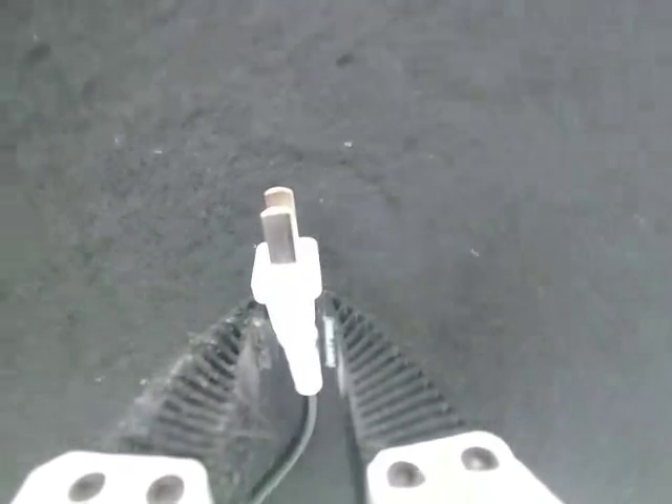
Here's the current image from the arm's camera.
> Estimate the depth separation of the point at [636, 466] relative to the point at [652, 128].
about 2.7 centimetres
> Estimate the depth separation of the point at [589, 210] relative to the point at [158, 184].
about 4.2 centimetres
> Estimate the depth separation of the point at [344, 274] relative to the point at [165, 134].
about 2.1 centimetres
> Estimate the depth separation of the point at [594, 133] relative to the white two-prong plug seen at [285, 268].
about 5.4 centimetres
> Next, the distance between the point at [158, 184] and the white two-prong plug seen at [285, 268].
about 4.7 centimetres
